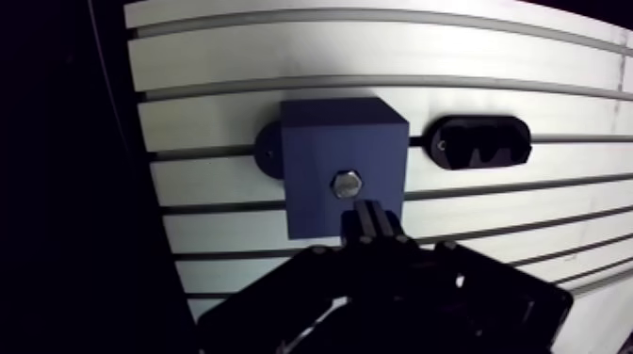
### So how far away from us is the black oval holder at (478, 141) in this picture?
In this image, the depth of the black oval holder at (478, 141) is roughly 256mm.

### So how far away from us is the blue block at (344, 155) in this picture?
In this image, the depth of the blue block at (344, 155) is roughly 209mm.

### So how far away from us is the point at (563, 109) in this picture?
In this image, the depth of the point at (563, 109) is roughly 275mm.

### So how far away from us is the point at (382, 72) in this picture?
In this image, the depth of the point at (382, 72) is roughly 257mm.

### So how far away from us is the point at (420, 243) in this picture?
In this image, the depth of the point at (420, 243) is roughly 331mm.

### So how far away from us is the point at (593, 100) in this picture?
In this image, the depth of the point at (593, 100) is roughly 272mm.

